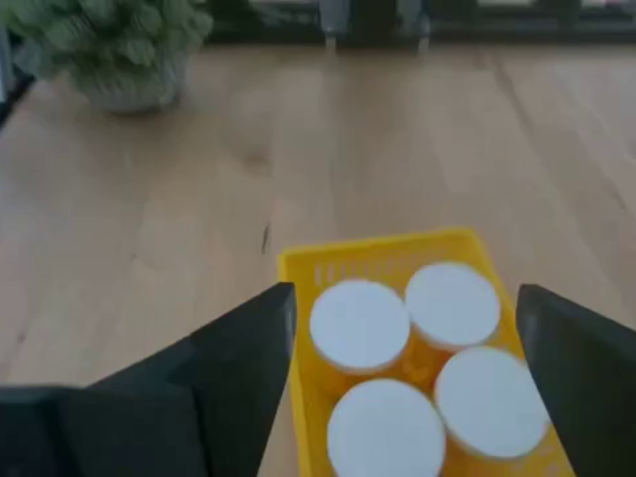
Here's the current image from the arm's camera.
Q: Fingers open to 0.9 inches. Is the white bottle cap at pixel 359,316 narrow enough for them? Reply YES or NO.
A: NO
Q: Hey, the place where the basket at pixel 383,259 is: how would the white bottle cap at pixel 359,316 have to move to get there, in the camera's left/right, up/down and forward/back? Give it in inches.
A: right by 0.5, up by 0.9, forward by 1.9
